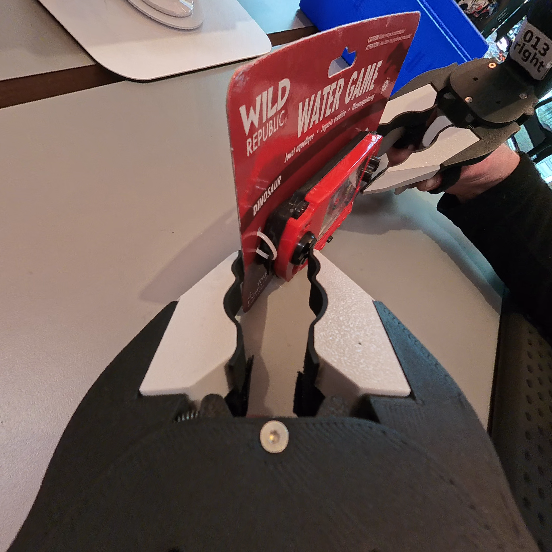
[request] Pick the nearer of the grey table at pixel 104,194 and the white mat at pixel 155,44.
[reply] The grey table.
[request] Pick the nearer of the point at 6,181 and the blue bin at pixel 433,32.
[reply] The point at 6,181.
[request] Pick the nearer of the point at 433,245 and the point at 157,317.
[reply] The point at 157,317.
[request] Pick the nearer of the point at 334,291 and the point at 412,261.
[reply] The point at 334,291.
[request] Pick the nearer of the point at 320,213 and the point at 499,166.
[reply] The point at 320,213.
